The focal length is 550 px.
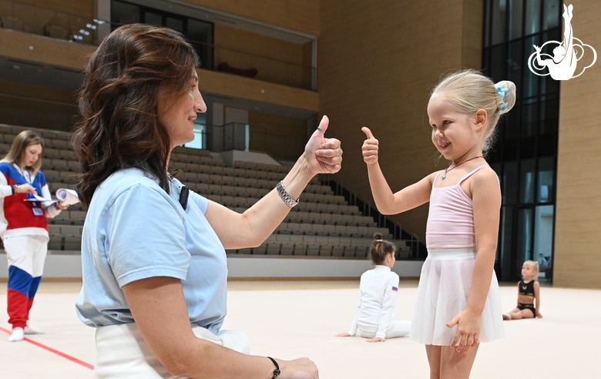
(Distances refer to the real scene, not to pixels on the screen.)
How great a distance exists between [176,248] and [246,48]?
1898 centimetres

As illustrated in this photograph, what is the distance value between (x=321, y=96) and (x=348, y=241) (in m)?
6.25

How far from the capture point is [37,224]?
426cm

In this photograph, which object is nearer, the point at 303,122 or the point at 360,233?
the point at 360,233

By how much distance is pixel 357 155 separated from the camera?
58.1ft

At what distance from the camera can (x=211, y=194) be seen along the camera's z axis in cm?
1454

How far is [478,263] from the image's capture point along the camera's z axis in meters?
1.72

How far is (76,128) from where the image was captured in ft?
4.54

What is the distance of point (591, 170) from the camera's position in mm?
12055

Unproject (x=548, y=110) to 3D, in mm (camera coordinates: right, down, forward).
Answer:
(6139, -1951, 13695)

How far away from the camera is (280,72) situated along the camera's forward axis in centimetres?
1900

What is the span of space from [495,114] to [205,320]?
51.1 inches

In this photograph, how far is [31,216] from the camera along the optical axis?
4.21 m

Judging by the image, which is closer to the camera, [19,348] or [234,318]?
[19,348]

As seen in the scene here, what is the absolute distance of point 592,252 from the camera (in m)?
11.8

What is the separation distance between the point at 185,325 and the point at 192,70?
545mm

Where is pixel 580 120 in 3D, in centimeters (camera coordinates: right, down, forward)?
(622, -153, 1231)

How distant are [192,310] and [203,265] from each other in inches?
3.7

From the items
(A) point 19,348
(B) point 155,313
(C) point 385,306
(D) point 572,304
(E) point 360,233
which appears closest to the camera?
(B) point 155,313

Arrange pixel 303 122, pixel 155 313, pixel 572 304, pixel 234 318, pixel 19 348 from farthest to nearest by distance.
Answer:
pixel 303 122 → pixel 572 304 → pixel 234 318 → pixel 19 348 → pixel 155 313

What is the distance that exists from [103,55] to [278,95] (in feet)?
55.8

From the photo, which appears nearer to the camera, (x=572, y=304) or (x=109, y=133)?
(x=109, y=133)

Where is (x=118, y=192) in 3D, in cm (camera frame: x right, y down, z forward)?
(-34, 1, 104)
